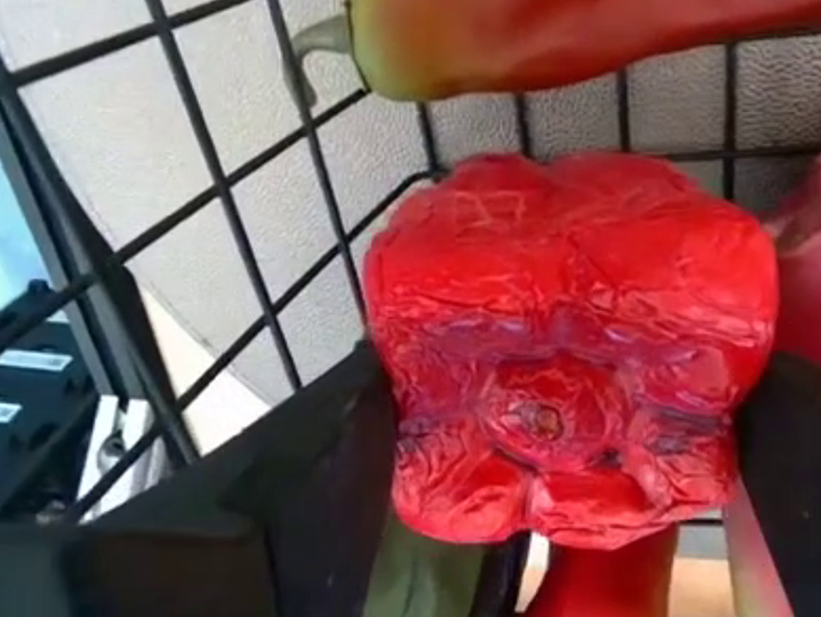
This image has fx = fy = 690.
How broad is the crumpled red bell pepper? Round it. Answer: 2in
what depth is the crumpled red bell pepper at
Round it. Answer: 4in
